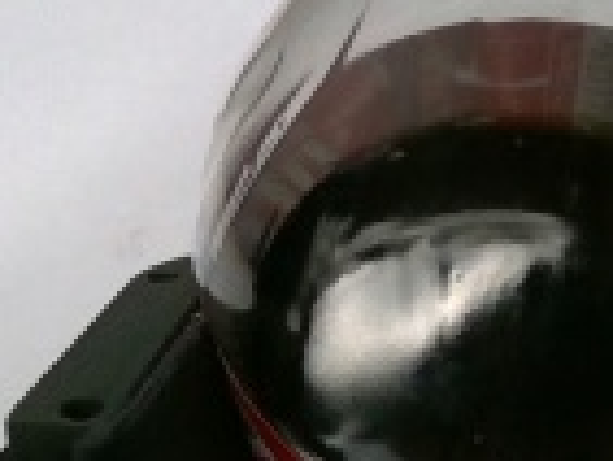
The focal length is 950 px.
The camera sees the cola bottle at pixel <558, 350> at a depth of seven centimetres.
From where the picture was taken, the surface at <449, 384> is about seven centimetres away.
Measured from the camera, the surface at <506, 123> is seven centimetres away.
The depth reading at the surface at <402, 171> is seven centimetres.
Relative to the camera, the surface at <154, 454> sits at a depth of eight centimetres.
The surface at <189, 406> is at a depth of nine centimetres.
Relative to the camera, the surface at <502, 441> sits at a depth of seven centimetres.
